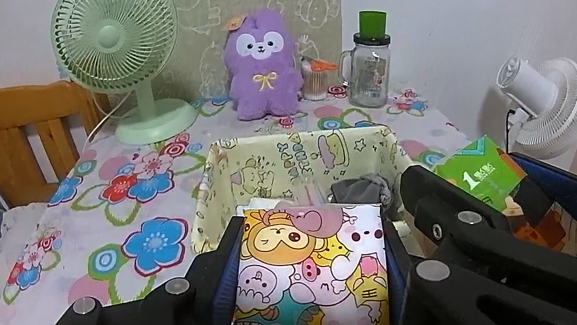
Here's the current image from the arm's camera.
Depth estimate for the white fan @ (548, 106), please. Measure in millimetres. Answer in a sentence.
From the viewpoint of this photo, the white fan @ (548, 106) is 650 millimetres away.
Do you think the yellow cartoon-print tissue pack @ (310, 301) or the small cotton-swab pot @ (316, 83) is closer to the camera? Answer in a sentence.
For the yellow cartoon-print tissue pack @ (310, 301) versus the small cotton-swab pot @ (316, 83), closer to the camera is the yellow cartoon-print tissue pack.
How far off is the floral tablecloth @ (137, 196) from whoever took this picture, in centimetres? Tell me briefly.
The depth of the floral tablecloth @ (137, 196) is 40.4 centimetres.
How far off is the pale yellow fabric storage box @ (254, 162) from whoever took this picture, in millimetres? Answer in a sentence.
In camera coordinates, the pale yellow fabric storage box @ (254, 162) has a depth of 345 millimetres.
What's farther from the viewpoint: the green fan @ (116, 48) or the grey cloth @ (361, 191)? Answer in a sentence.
Of the green fan @ (116, 48) and the grey cloth @ (361, 191), the one sitting further away is the green fan.
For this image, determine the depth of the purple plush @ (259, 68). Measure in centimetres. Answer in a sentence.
The range from the camera to the purple plush @ (259, 68) is 57.6 centimetres.
